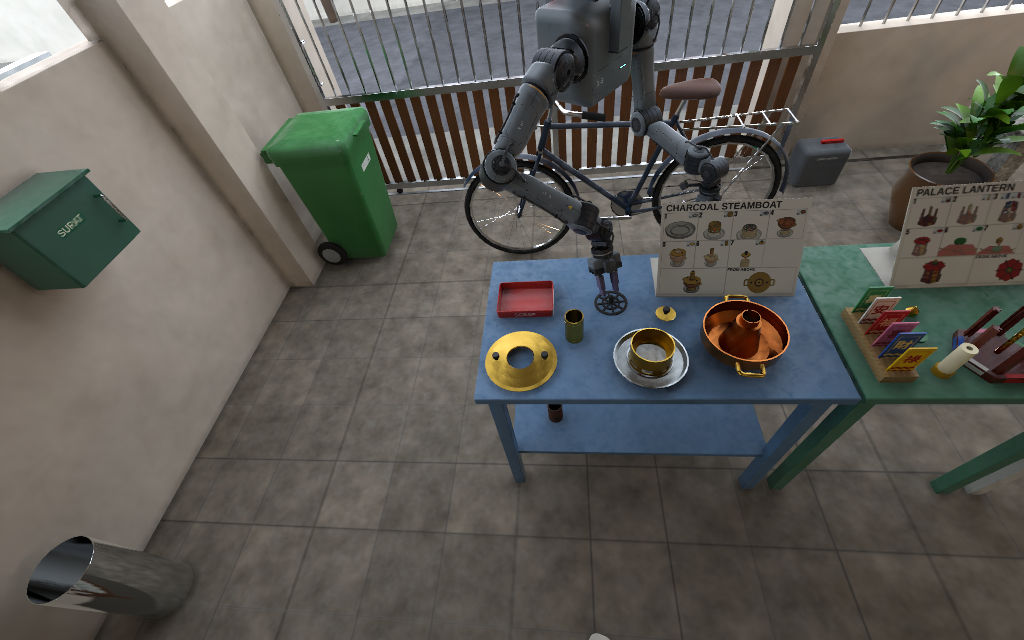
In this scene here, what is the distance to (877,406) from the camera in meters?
1.874

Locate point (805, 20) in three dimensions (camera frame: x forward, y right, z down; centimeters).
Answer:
(247.0, 173.2, -176.7)

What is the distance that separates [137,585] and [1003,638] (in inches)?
116.77

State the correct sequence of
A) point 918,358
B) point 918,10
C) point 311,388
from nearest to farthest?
point 918,358, point 311,388, point 918,10

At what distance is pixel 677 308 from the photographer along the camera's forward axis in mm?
1359

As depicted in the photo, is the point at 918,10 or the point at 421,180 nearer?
the point at 421,180

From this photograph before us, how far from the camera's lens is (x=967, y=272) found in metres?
1.255

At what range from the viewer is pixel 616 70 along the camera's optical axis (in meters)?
1.364

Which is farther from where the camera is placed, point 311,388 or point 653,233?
point 653,233

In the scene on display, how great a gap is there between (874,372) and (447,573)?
1.602 m

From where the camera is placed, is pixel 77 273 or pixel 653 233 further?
pixel 653 233

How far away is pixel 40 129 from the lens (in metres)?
1.548

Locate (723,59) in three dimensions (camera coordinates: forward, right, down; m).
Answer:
(2.567, 1.297, -1.598)

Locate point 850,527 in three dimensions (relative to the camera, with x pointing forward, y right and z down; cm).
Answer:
(159.4, 128.9, 79.0)

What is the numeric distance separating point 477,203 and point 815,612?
2960 mm

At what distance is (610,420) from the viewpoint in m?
1.672

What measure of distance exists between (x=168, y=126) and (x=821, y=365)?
2.898 meters

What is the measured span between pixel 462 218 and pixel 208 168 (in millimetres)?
1558

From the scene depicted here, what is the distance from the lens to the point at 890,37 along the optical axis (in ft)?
8.356

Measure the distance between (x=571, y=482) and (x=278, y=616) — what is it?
1275 mm

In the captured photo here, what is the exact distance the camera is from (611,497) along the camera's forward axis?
5.807 ft

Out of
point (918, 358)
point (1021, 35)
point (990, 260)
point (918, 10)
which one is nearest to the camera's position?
point (918, 358)

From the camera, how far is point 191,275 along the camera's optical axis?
2.149 meters
